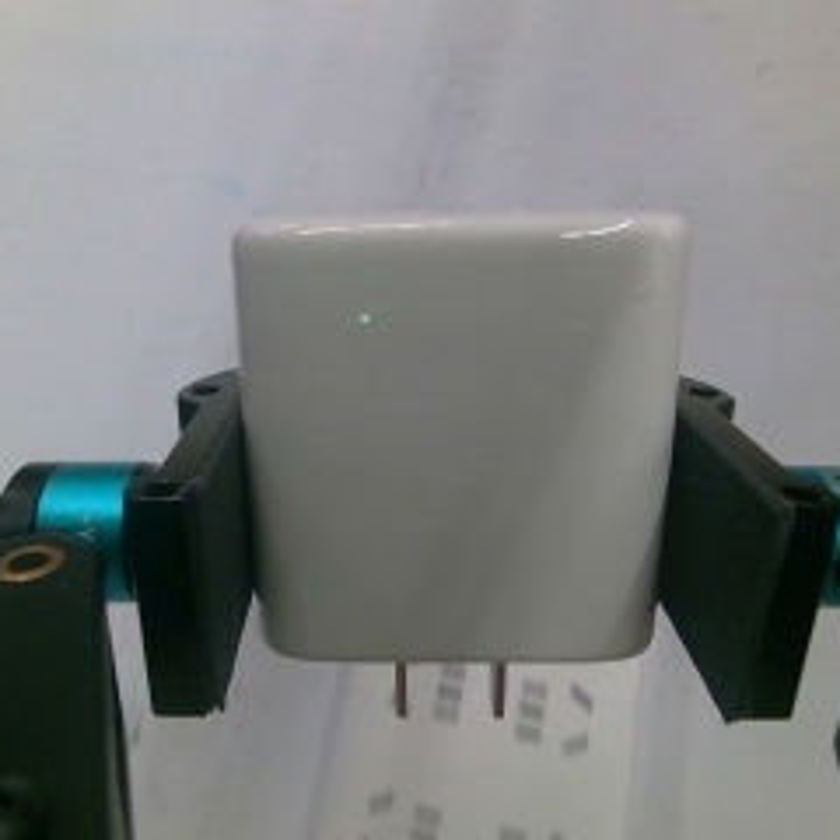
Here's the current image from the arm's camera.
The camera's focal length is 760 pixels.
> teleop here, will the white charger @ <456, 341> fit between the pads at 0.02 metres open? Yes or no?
no
